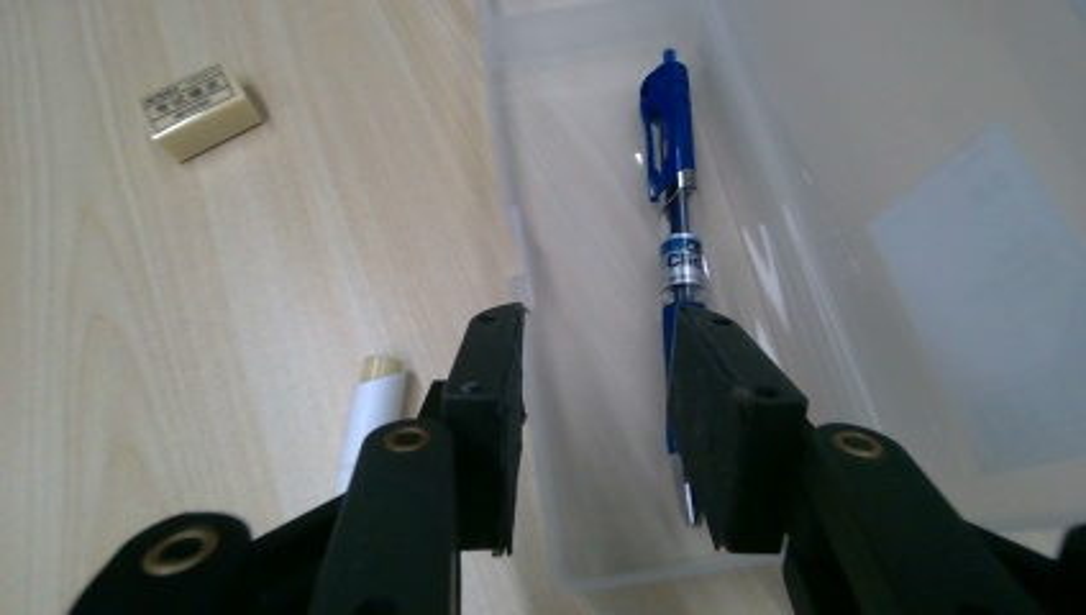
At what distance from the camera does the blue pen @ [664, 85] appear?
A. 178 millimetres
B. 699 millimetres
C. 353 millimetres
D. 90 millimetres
A
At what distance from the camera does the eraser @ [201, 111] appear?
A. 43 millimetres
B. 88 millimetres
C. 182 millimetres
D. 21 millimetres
C
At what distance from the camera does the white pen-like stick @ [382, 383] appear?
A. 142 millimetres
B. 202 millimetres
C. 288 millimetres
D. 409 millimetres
A
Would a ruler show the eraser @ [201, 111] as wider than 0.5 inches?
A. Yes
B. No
A
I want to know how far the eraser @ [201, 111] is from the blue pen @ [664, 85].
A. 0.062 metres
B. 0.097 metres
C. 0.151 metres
C
